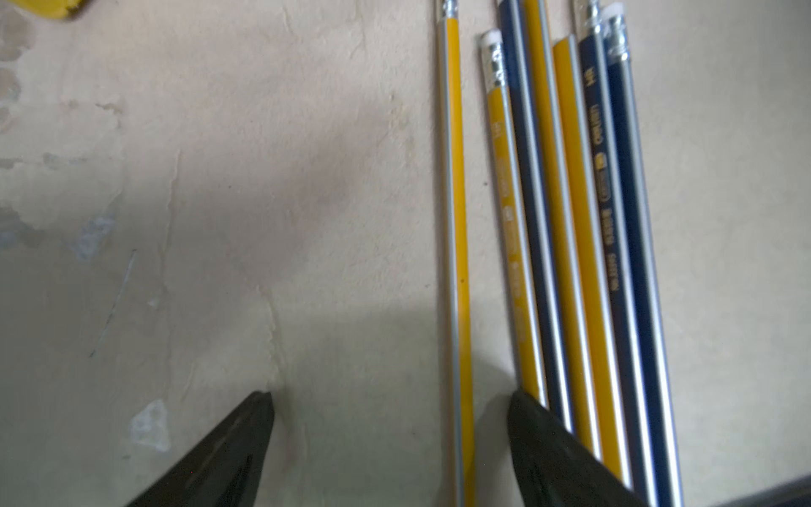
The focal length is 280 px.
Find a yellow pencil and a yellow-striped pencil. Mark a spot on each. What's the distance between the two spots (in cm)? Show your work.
Yellow pencil: at (449, 22), depth ≈ 9.6 cm
Yellow-striped pencil: at (502, 134), depth ≈ 9.3 cm
Gap in the image plane ≈ 4.0 cm
Depth gap = 9.6 - 9.3 = 0.3 cm
Straight-line distance = sqrt(gap in the image plane^2 + depth gap^2) = sqrt(4.0^2 + 0.3^2) = 4.0 cm
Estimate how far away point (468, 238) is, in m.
0.09
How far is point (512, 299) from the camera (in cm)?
9.2
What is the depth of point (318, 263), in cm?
9.6
